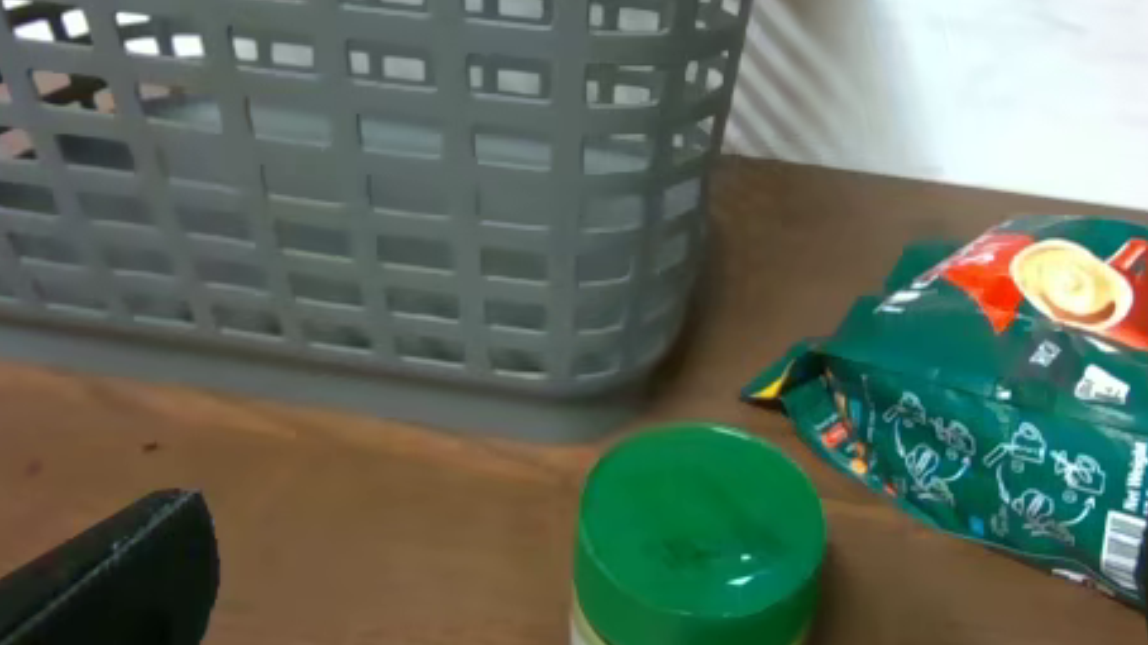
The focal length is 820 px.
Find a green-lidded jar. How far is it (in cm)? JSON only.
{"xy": [699, 567], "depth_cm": 19.9}
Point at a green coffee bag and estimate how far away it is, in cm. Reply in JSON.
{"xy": [1093, 405], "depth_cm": 28.2}
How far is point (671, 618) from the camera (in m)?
0.191
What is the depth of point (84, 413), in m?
0.335
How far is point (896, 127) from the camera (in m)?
0.602
